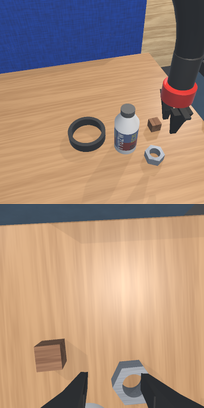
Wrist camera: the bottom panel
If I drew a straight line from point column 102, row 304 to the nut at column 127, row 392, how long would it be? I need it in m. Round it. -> Roughly 0.10 m
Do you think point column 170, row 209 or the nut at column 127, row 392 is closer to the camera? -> The nut at column 127, row 392
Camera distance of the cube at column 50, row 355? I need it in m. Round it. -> Roughly 0.17 m
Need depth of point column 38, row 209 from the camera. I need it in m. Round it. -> Roughly 0.70 m
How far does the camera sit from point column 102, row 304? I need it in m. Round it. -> Roughly 0.20 m
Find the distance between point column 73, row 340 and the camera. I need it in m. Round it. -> Roughly 0.20 m
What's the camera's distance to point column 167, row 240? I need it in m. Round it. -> Roughly 0.20 m
